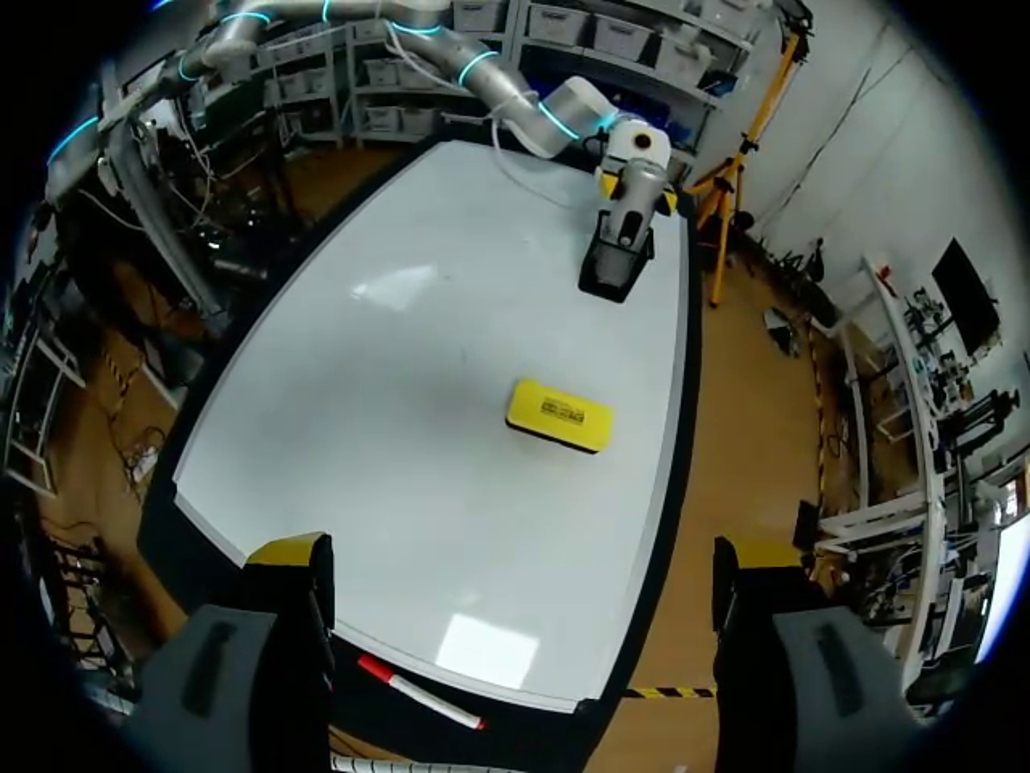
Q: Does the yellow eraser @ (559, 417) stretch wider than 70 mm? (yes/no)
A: no
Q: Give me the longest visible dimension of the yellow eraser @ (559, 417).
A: roughly 106 mm
